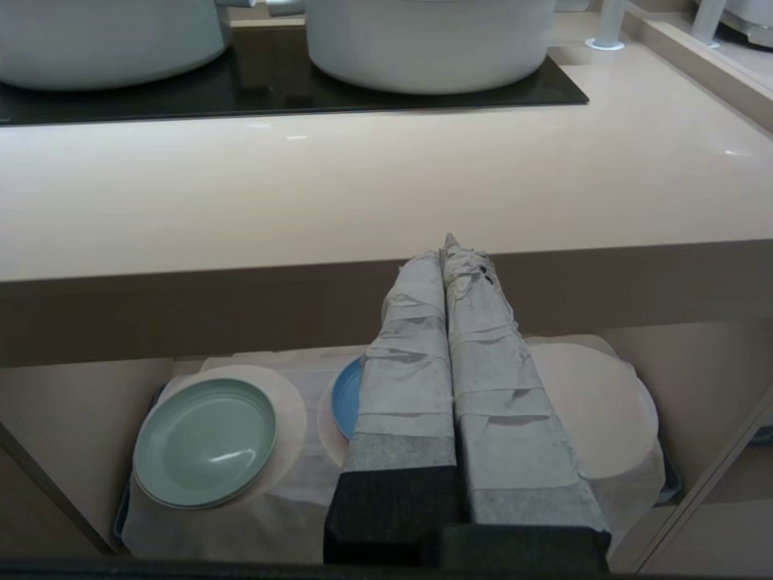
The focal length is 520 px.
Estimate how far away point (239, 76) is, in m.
0.646
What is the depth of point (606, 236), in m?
0.394
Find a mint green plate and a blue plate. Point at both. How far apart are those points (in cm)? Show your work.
Mint green plate: at (206, 440), depth ≈ 72.4 cm
Blue plate: at (345, 385), depth ≈ 77.3 cm
Difference in the image plane ≈ 20.2 cm
Depth difference = 77.3 − 72.4 = 4.9 cm
Total distance = √(difference in the image plane² + depth difference²) = √(20.2² + 4.9²) = 20.8 cm
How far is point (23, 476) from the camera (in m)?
0.520
